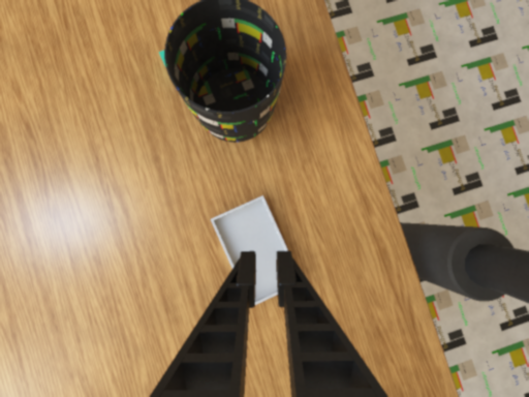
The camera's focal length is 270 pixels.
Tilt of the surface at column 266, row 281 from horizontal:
0 deg
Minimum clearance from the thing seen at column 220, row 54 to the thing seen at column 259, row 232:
7.3 cm
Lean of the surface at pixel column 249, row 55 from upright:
4 deg
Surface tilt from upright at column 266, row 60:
3 deg
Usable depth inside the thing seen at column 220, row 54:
10.8 cm
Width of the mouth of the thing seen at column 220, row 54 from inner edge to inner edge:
10.3 cm
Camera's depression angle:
86 deg
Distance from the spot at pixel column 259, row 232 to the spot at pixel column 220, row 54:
21.7 cm
